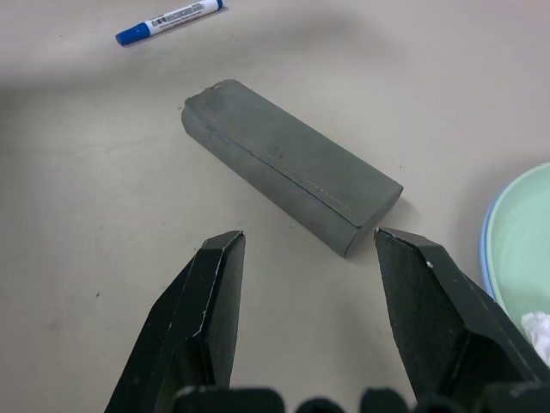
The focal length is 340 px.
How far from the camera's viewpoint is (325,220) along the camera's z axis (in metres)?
0.178

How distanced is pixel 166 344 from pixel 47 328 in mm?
138

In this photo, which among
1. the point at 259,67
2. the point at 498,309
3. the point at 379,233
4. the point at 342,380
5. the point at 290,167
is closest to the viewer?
the point at 498,309

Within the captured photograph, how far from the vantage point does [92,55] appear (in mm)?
283

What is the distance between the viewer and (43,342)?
0.515 feet

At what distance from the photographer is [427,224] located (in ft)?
0.661

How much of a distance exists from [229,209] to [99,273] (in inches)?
3.12

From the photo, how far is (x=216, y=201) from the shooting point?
210 millimetres

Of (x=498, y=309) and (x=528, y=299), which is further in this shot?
(x=528, y=299)

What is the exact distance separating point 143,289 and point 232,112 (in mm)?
118

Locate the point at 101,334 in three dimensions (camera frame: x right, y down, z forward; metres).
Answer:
(-0.081, 0.061, 0.161)

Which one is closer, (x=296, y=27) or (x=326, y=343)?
(x=326, y=343)

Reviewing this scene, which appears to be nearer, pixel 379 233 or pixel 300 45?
pixel 379 233

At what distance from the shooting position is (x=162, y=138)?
0.777 feet

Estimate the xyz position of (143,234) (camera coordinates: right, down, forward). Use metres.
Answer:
(-0.073, 0.016, 0.195)

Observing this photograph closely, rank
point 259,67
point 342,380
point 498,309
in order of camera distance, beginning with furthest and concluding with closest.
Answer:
1. point 259,67
2. point 342,380
3. point 498,309

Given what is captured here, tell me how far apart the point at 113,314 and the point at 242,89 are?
0.516 ft

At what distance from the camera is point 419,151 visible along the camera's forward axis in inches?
9.29

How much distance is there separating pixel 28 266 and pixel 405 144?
0.804ft

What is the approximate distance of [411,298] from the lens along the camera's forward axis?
0.254 feet

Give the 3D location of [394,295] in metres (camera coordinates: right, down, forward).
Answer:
(0.032, 0.023, 0.089)

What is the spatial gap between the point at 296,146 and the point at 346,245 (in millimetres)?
66

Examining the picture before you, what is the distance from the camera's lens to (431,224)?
201mm
